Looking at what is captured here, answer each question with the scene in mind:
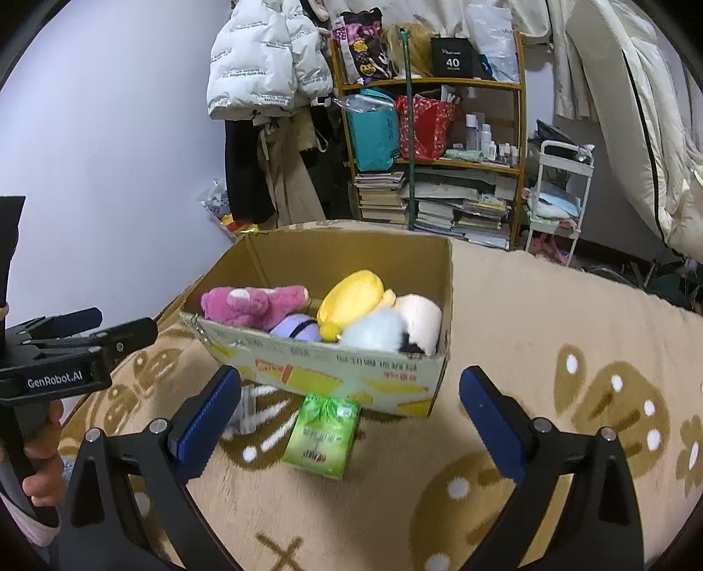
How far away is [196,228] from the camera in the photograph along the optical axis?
1.071 meters

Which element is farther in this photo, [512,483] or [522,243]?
[522,243]

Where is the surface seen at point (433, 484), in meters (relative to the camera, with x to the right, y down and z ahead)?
(0.071, 0.165, 0.181)

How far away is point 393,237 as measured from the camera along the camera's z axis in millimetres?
270

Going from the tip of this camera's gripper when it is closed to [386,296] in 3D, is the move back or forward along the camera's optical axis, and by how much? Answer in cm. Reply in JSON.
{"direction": "forward", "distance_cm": 11.7}

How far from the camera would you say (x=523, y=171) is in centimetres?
74.4

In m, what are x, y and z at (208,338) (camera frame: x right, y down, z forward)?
(-0.137, 0.046, 0.234)

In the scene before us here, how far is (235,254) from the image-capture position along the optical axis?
11.93 inches

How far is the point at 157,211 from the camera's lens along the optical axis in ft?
2.902

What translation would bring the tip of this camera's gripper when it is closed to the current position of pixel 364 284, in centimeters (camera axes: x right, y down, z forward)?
(1.2, -4.3, 11.9)

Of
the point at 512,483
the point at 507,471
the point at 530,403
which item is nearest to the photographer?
the point at 507,471

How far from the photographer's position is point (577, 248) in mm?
961

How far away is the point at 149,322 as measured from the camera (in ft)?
0.459

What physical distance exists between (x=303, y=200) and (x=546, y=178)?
1013 millimetres

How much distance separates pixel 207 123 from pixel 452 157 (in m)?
1.060

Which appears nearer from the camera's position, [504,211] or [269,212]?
[504,211]

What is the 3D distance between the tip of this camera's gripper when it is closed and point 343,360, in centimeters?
5.7

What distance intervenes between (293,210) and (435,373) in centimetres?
109.8

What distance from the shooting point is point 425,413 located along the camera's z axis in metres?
0.224

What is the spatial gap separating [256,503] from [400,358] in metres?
0.192

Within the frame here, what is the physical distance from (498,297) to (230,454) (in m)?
0.384

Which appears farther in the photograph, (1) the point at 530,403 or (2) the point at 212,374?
(2) the point at 212,374

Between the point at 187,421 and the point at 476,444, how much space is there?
0.235m

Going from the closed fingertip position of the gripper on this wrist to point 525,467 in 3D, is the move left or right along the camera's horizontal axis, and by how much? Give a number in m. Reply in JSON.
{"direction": "right", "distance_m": 0.048}

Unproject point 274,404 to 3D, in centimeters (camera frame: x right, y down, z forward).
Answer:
(-8.1, 12.0, 26.4)

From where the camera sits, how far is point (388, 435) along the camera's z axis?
225mm

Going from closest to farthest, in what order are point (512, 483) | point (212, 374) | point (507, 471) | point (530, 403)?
point (507, 471)
point (512, 483)
point (530, 403)
point (212, 374)
